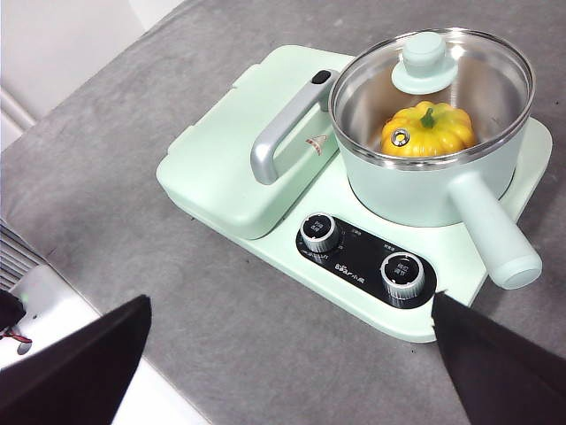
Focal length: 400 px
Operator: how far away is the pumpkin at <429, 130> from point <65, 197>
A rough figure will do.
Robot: I'd say 21 inches.
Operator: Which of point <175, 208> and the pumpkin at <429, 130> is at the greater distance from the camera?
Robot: The more distant is point <175, 208>.
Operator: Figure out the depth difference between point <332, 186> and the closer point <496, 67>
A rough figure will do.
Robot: Roughly 3 inches.
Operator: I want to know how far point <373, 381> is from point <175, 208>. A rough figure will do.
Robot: ~13 inches
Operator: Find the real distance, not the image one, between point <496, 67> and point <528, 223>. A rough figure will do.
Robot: They're about 6 inches apart.
